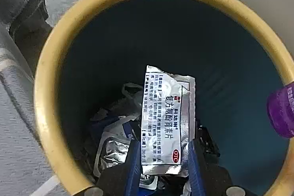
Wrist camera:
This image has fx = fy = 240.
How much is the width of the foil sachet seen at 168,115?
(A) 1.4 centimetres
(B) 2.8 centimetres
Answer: (B) 2.8 centimetres
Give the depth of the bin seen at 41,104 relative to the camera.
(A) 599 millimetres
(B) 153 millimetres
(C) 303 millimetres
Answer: (B) 153 millimetres
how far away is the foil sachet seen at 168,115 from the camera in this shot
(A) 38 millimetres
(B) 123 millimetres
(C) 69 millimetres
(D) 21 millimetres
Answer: (B) 123 millimetres
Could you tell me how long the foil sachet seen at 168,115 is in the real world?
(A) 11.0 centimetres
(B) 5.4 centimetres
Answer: (B) 5.4 centimetres
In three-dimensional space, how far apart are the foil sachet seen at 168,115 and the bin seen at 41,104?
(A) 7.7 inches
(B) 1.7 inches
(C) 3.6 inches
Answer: (C) 3.6 inches
